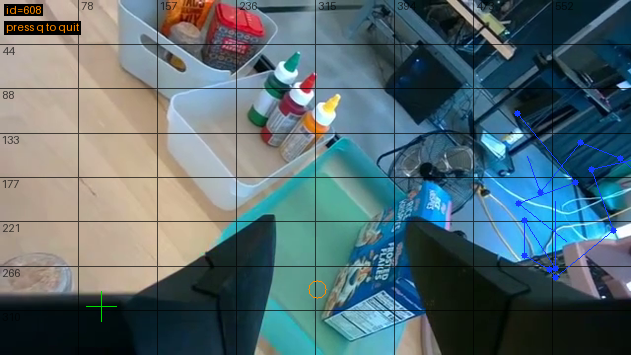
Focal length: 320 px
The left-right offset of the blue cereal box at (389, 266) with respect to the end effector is 5.9 centimetres right.
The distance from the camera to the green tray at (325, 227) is 42.2 centimetres.
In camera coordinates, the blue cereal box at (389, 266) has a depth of 29.4 centimetres.
